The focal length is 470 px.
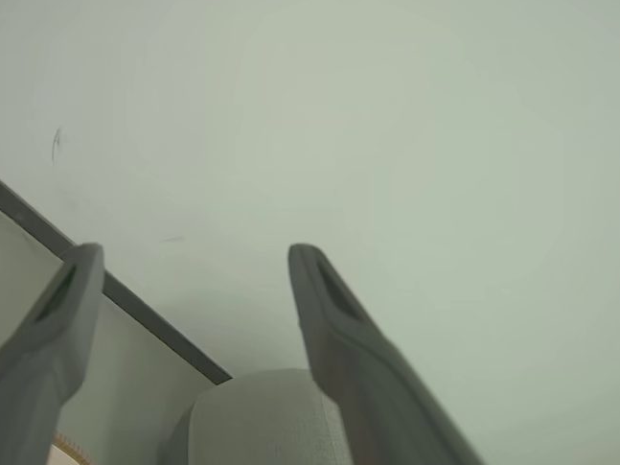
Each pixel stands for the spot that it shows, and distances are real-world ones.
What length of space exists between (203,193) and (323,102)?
0.861 ft

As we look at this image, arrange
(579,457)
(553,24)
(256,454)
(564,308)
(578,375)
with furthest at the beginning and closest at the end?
(579,457), (578,375), (564,308), (553,24), (256,454)

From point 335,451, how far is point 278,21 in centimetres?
62.3

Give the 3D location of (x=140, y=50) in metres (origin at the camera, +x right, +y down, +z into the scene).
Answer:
(-0.257, -0.282, 0.674)

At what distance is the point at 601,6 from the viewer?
0.762 metres

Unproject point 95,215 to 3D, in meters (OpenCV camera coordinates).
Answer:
(-0.402, -0.033, 0.821)

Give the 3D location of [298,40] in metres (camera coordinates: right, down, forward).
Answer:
(-0.018, -0.294, 0.718)

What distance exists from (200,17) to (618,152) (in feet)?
2.474

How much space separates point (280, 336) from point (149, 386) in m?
0.320

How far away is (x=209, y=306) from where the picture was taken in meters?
1.003

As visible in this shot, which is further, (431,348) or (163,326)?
(431,348)

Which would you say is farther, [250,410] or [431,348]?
[431,348]

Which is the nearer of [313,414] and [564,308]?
[313,414]

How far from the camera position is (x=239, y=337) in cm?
107.1

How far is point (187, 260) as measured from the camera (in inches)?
36.12

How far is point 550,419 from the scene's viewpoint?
1427mm

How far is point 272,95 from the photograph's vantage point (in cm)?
75.8

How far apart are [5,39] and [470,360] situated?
1.194m

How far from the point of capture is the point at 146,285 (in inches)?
36.96

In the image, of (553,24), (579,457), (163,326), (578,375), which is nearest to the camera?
(553,24)

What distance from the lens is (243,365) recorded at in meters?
1.129

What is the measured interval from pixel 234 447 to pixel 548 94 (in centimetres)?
75.1

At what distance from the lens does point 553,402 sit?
1.378m
